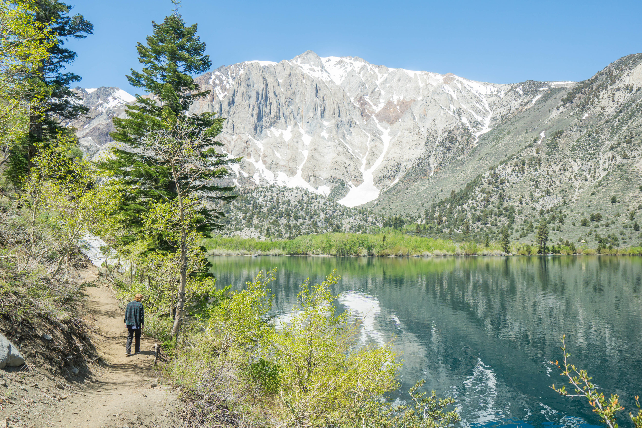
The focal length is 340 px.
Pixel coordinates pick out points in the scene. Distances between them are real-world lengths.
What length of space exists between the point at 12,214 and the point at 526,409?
3031 cm

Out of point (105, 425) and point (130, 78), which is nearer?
point (105, 425)

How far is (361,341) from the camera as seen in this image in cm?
3384

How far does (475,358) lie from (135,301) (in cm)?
2777

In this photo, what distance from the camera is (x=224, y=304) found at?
14727 millimetres

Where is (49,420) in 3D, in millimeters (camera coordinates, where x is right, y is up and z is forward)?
(-5964, -4543, 7578)

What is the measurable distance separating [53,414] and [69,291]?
6.28 meters

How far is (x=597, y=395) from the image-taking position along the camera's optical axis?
5449 millimetres

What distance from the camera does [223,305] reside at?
48.5 feet

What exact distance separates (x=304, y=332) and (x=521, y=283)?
69463mm

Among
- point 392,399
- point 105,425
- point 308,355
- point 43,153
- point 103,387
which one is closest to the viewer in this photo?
point 105,425

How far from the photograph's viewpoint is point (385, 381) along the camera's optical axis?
600 inches

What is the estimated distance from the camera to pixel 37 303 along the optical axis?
9.93 meters

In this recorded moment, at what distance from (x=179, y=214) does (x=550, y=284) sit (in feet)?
243

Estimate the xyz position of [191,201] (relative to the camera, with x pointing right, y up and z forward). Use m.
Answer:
(-5.63, 0.55, 15.03)

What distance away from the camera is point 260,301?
55.6ft

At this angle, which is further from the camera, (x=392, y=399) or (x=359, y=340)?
(x=359, y=340)

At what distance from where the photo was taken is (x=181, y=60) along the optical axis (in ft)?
72.8

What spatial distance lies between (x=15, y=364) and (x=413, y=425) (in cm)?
1093

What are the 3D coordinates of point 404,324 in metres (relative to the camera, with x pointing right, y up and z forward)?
(9.76, -12.99, 40.34)

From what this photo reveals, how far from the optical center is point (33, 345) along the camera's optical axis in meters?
9.30

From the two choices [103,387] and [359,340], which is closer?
[103,387]

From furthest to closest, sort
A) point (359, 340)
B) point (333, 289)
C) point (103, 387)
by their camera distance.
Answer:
1. point (333, 289)
2. point (359, 340)
3. point (103, 387)
